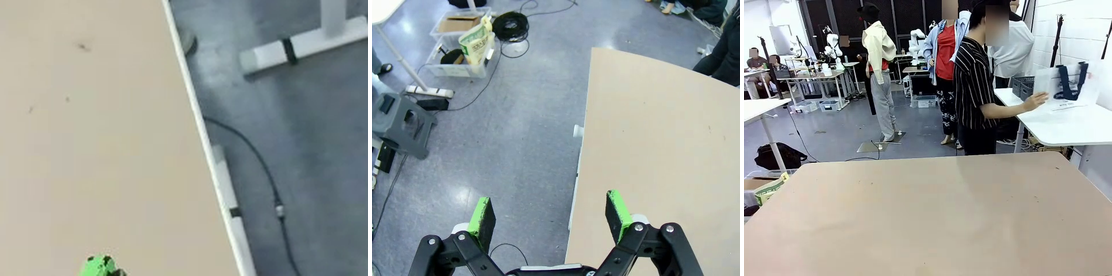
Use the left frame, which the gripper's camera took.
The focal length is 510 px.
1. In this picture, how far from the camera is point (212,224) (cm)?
34.9 cm
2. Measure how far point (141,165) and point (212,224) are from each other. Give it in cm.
6.8 cm
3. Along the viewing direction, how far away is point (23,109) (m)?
0.401 m
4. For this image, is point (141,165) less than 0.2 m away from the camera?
No
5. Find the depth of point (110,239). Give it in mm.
361 mm
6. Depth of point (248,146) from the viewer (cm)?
128.8 cm
